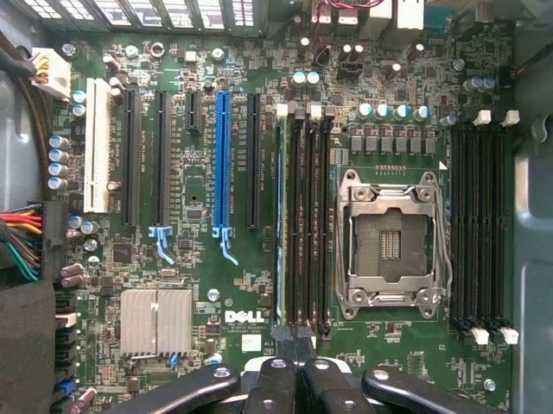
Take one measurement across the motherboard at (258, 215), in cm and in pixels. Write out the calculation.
Real span ~ 30.6 cm
Edge pixels: (71, 217), (511, 214)
Span in pixels = sqrt((511 - 71)**2 + (217 - 214)**2) = 440 px
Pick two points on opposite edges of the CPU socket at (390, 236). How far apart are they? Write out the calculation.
Real span ~ 8.4 cm
Edge pixels: (390, 185), (390, 305)
Span in pixels = 305 - 185 = 120 px
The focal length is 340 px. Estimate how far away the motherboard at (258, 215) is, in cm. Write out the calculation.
Distance from the camera = focal length * real span / span in pixels = 340 * 30.6 / 440 = 23.6 cm
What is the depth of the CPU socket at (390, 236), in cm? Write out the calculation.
Distance from the camera = focal length * real span / span in pixels = 340 * 8.4 / 120 = 23.8 cm
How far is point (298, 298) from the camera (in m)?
0.233
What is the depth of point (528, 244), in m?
0.234
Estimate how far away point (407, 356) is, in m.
0.240
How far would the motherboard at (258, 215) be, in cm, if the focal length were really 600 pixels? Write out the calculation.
Distance from the camera = focal length * real span / span in pixels = 600 * 30.6 / 440 = 41.7 cm
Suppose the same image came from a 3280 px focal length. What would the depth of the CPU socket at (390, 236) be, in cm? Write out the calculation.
Distance from the camera = focal length * real span / span in pixels = 3280 * 8.4 / 120 = 229.6 cm
